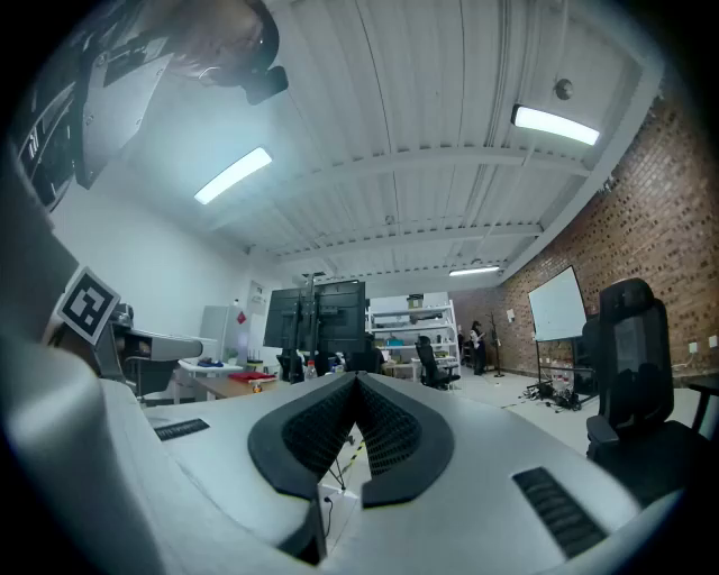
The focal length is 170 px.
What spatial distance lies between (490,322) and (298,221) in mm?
6538

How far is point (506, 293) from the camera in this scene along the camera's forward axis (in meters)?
4.27

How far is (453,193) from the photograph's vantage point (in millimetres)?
2294

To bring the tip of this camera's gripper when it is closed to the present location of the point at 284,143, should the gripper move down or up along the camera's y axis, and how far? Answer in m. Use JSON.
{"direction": "up", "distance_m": 1.770}

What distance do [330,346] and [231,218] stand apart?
106.10 inches

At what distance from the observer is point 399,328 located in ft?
15.14

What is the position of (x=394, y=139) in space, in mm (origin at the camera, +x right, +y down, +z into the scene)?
(411, -1718, 1610)

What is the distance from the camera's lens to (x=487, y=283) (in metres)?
4.77

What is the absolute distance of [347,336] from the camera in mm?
1767

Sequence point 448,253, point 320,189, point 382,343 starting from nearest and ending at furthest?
point 320,189 < point 448,253 < point 382,343

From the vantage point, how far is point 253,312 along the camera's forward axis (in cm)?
323.2

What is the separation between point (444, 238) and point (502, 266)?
2.83m

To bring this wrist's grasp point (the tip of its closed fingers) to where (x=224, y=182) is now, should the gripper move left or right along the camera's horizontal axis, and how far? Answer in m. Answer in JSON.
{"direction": "left", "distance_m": 1.586}

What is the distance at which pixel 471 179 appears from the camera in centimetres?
199.4

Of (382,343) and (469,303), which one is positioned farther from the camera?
(469,303)

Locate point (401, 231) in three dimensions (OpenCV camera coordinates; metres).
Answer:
(0.837, -1.088, 3.268)

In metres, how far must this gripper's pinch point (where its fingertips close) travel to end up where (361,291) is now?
1.83

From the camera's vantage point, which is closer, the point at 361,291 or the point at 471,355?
the point at 361,291

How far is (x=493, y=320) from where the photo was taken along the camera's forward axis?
16.316 ft

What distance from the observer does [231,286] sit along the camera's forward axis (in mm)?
2972

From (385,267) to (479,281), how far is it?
3.13 metres

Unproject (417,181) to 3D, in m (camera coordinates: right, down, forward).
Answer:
(0.826, -1.507, 2.150)

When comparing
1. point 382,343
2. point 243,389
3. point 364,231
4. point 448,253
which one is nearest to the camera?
point 243,389

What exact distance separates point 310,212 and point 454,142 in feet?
7.86

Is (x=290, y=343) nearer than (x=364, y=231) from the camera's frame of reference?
Yes

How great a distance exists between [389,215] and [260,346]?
368.2 cm

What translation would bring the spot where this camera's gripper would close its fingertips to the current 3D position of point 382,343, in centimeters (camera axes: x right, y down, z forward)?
(62.9, 151.2, 440.2)
